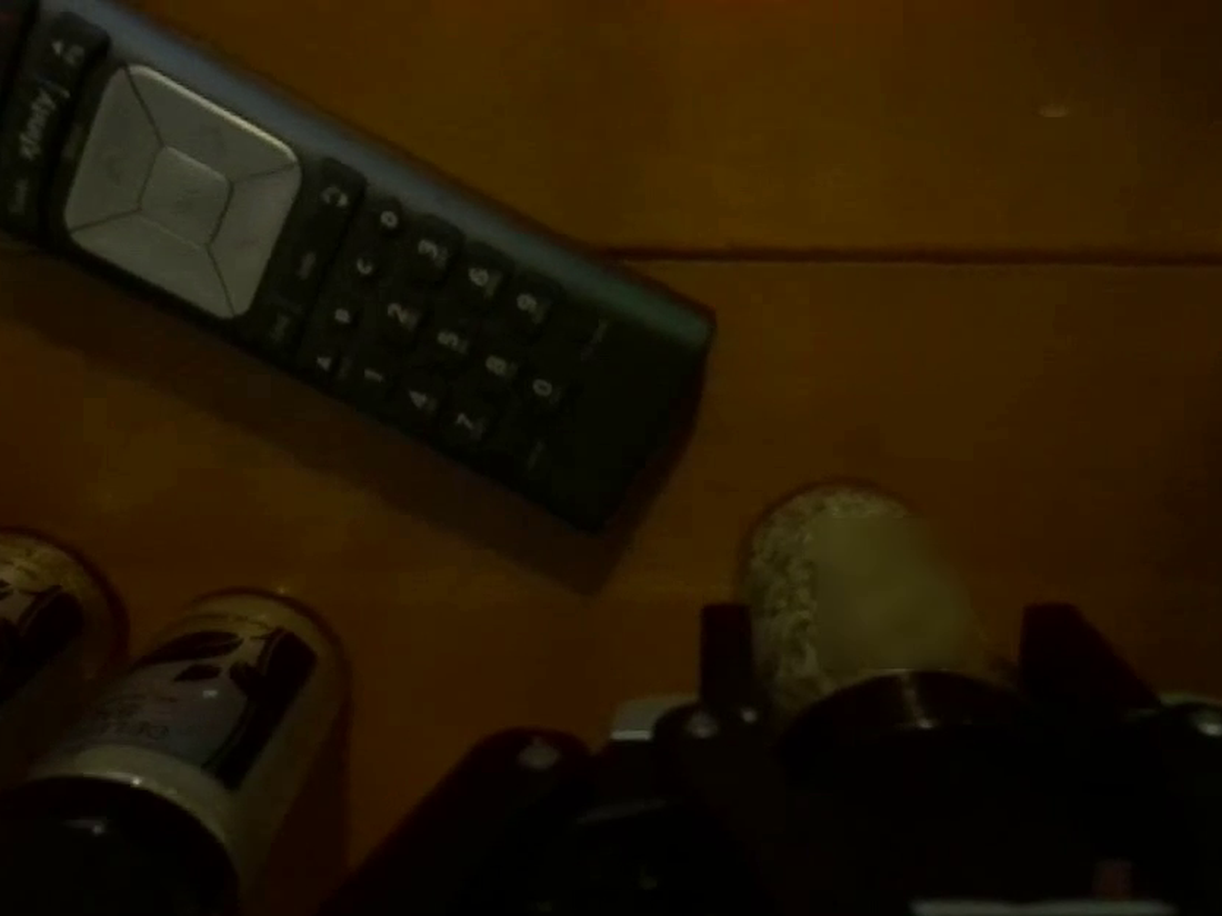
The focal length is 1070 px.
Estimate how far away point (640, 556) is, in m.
0.256
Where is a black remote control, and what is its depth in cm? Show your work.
Location: (38, 107)
Opposite edges: (169, 305), (277, 93)
Apparent size = √((277 − 169)² + (305 − 93)²) = 238 px
Actual size ≈ 4.5 cm
Depth = focal length × actual size ÷ apparent size = 1070 × 4.5 ÷ 238 = 20.2 cm
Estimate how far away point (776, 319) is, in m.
0.234
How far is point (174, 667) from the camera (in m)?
0.215
